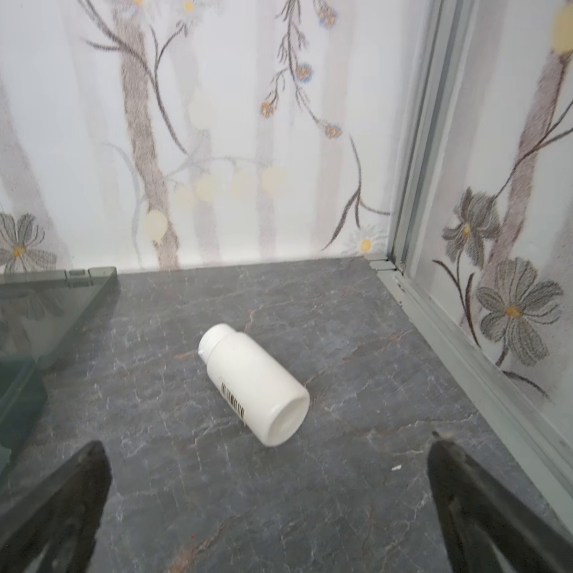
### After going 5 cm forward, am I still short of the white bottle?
yep

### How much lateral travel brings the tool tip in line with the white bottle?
Close to 0.4 cm right.

